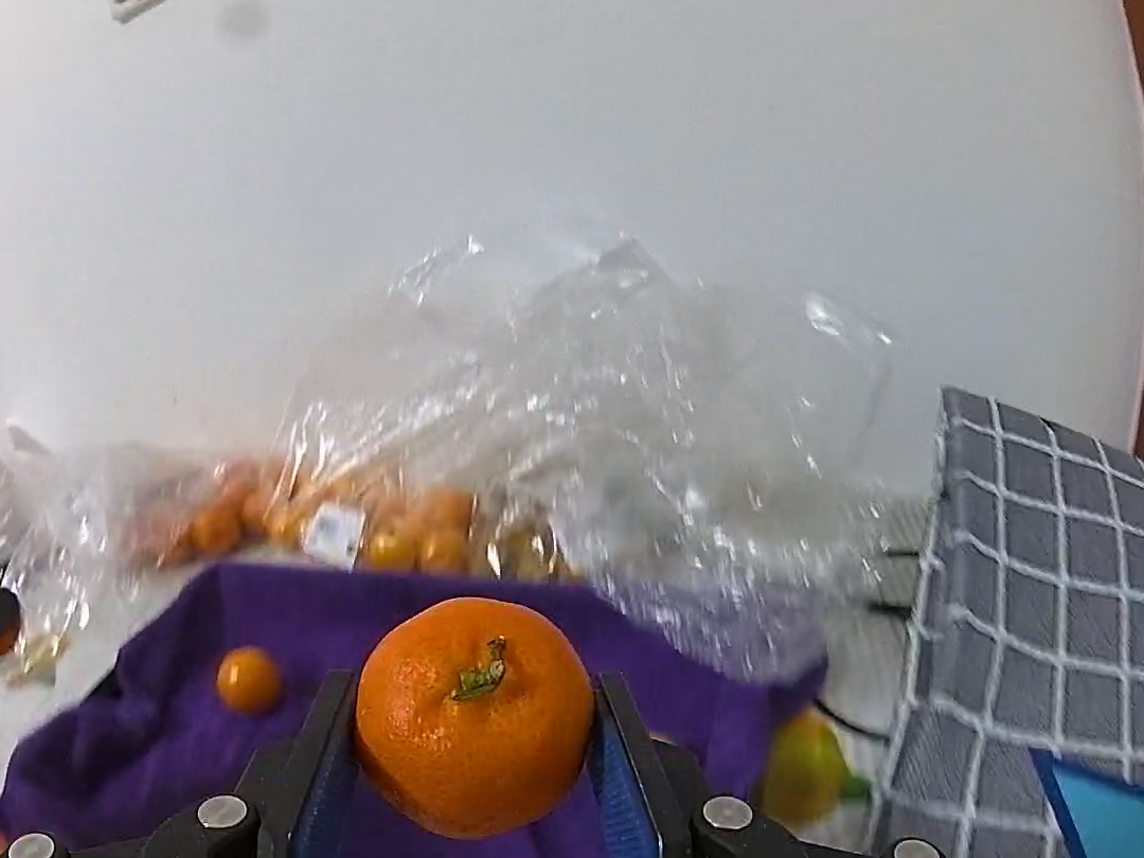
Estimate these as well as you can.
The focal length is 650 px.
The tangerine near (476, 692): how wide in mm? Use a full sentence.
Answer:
The tangerine near (476, 692) measures 39 millimeters across.
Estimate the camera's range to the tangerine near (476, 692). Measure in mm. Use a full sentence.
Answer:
The camera sees the tangerine near (476, 692) at a depth of 101 millimeters.
